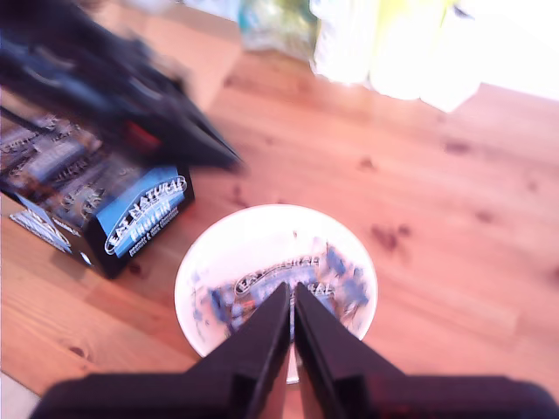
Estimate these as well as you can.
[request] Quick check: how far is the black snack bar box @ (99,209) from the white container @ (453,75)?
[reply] Best guess: 54.4 centimetres.
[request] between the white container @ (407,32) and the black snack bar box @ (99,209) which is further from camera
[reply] It's the white container.
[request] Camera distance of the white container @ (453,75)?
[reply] Roughly 61.9 centimetres from the viewpoint.
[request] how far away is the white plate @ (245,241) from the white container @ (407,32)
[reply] About 41.4 centimetres.
